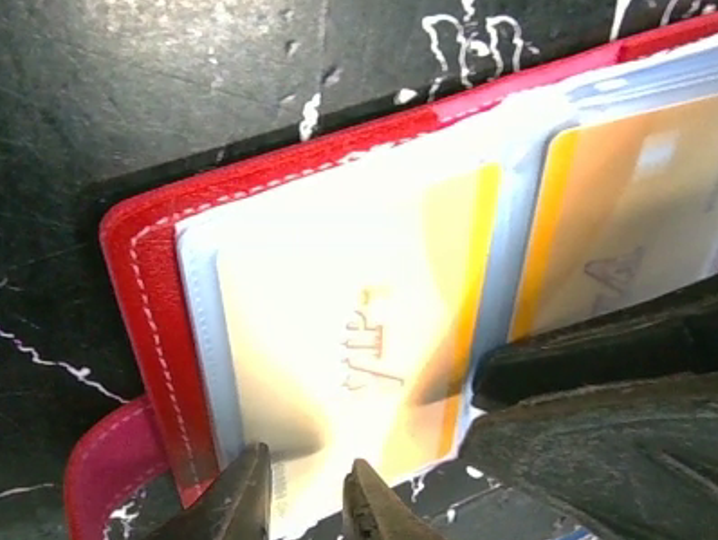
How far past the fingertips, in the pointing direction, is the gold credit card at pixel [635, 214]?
43 mm.
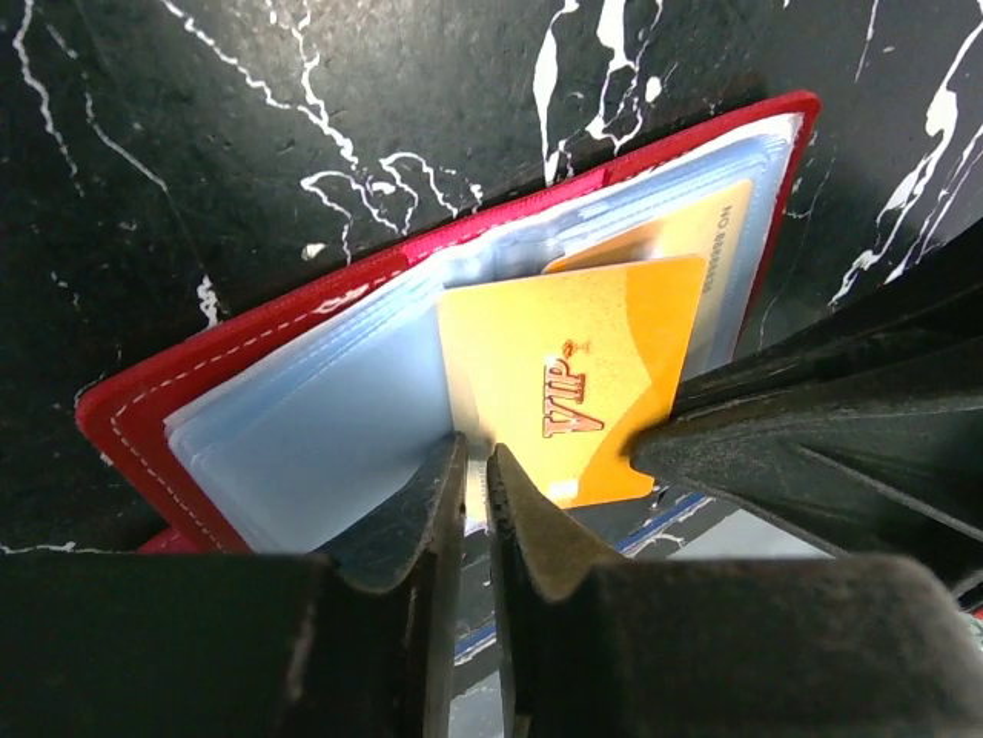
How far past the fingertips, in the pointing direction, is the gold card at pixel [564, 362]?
6 mm.
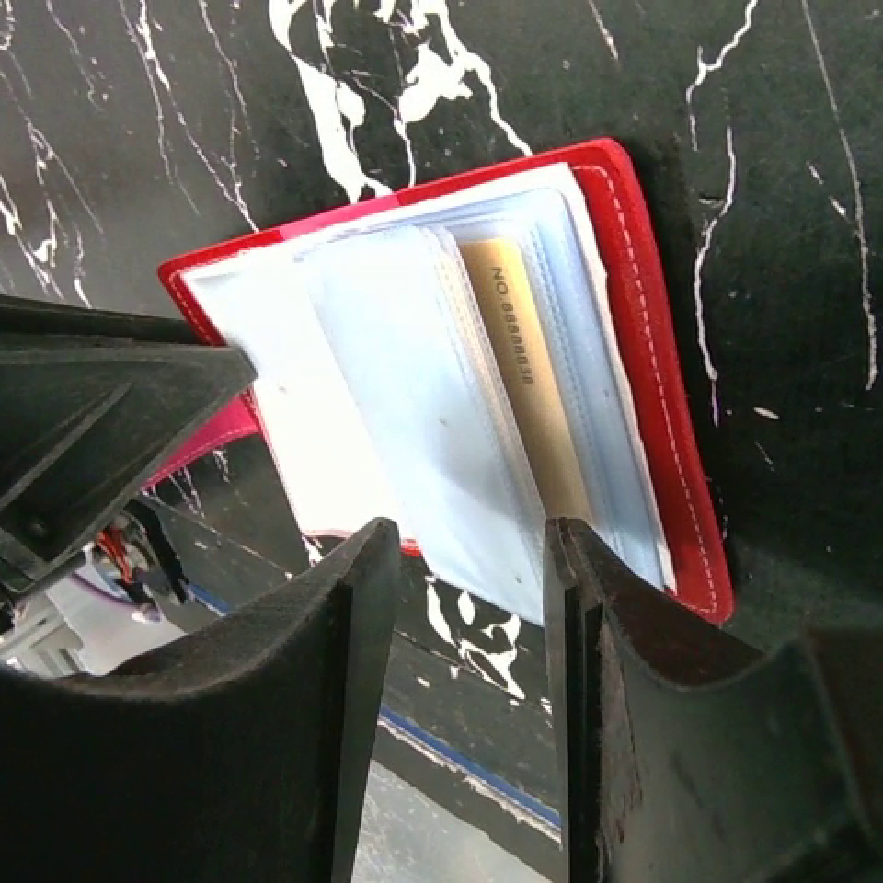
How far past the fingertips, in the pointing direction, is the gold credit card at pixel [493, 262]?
30 mm.
